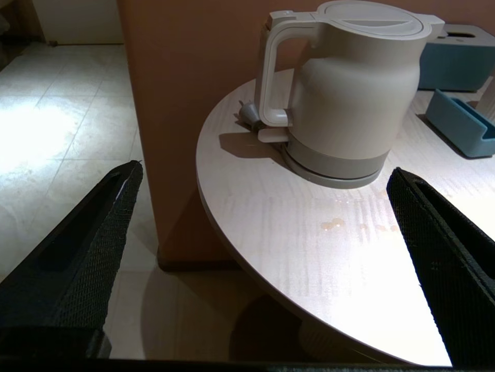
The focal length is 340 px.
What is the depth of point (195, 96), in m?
0.65
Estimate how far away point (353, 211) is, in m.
0.39
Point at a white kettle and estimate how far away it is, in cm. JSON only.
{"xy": [350, 88], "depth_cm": 32.6}
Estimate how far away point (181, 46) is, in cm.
58.2
